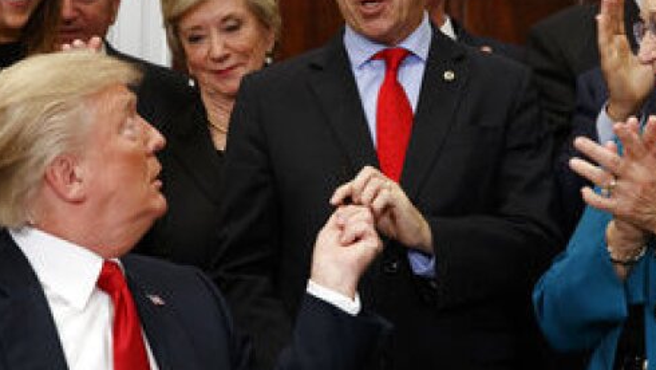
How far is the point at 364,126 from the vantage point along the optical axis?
3.37 meters

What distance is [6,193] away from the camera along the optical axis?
2784 millimetres

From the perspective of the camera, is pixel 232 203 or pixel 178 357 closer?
pixel 178 357

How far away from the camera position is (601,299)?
2.93 meters

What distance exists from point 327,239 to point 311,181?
0.56m

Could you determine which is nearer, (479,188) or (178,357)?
(178,357)

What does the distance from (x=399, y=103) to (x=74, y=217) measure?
0.86m

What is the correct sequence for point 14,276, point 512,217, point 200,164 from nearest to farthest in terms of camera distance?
point 14,276, point 512,217, point 200,164

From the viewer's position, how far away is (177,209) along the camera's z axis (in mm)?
3784

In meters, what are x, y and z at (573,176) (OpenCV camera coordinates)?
(0.49, -0.02, 3.53)

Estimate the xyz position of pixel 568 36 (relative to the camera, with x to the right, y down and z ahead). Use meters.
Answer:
(0.56, -0.35, 4.14)

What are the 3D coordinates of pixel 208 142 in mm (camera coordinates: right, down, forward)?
(-268, -94, 3956)

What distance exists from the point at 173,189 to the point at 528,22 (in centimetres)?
217

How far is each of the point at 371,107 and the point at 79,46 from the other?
1.92ft

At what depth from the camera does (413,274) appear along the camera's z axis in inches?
128

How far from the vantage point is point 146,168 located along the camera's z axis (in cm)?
283

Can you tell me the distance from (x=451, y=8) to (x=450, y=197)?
242 centimetres

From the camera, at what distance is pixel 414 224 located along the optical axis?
309cm

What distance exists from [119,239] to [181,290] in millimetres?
159

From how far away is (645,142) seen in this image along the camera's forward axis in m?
2.77

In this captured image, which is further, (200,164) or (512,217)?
(200,164)

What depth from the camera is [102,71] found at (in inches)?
111

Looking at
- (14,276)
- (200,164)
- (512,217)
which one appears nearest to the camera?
(14,276)
